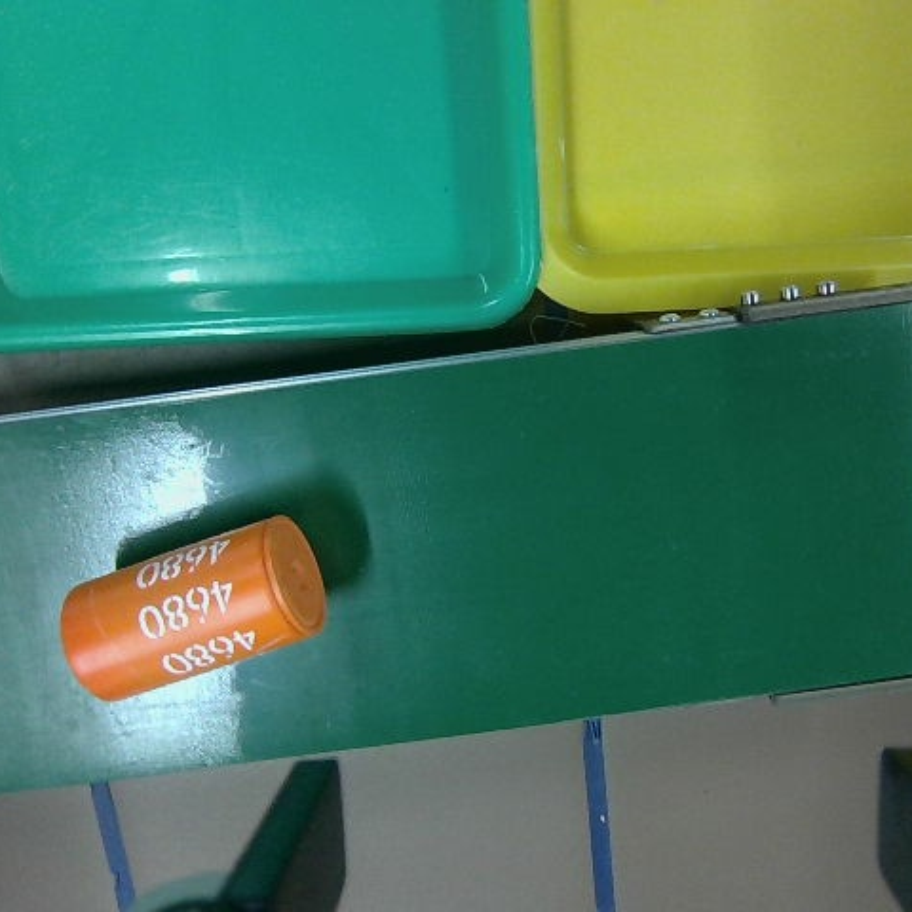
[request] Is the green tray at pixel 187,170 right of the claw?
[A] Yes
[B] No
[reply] B
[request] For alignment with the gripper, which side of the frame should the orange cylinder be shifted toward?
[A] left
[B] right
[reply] B
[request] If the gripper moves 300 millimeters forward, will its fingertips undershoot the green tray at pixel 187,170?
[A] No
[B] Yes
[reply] A
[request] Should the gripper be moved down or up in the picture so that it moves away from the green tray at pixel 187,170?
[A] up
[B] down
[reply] B
